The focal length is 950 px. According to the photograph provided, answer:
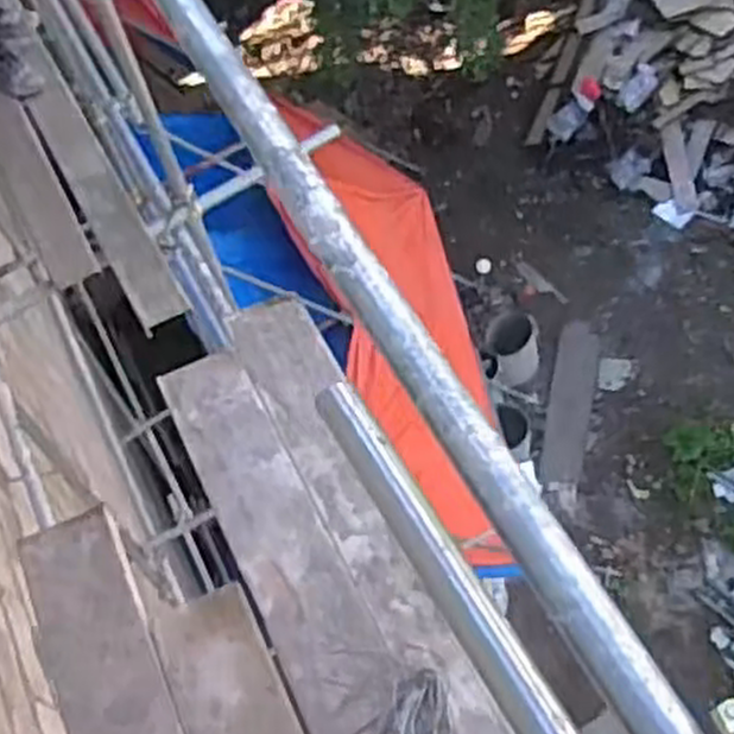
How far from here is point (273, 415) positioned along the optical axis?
5.432 feet

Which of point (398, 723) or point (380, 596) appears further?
point (380, 596)

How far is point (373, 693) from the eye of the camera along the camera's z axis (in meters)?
1.33

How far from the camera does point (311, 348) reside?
1742 millimetres

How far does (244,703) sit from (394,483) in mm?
609

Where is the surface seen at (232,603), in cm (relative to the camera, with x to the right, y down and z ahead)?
(-20.0, 35.3, 141.4)

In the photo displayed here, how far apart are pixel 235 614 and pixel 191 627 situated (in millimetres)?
75

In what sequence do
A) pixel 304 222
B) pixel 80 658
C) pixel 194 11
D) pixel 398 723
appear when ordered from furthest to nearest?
1. pixel 80 658
2. pixel 398 723
3. pixel 194 11
4. pixel 304 222

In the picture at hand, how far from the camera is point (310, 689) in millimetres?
1348

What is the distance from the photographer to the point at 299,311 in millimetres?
1788

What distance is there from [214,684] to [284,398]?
50.9 cm

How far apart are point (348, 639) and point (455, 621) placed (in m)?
0.57

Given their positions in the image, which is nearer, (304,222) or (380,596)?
(304,222)

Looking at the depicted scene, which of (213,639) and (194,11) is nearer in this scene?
(194,11)

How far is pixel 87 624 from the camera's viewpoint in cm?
147.7

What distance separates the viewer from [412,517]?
35.21 inches

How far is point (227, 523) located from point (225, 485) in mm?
63

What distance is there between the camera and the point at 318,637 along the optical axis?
1385 mm

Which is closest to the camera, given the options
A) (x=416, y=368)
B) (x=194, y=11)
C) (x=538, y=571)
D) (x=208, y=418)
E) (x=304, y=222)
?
(x=538, y=571)

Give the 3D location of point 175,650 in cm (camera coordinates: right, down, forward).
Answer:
(-28.5, 42.3, 141.9)

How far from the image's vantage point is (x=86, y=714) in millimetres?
1395

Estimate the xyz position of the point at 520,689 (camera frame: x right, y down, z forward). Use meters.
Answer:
(0.132, 0.277, 0.794)
